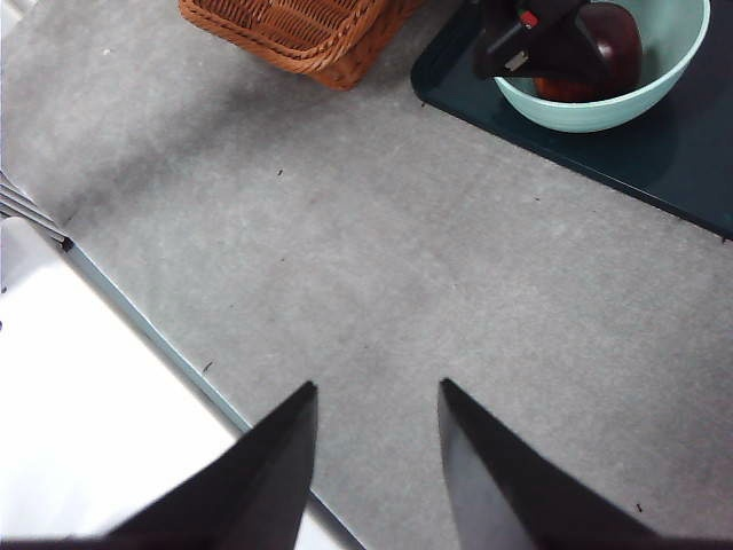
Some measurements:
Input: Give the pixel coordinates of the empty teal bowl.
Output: I don't see an empty teal bowl.
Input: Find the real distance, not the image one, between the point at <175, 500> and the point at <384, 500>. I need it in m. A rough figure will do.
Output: around 0.24 metres
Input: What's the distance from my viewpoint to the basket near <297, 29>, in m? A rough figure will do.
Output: around 0.45 metres
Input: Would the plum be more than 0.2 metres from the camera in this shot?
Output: yes
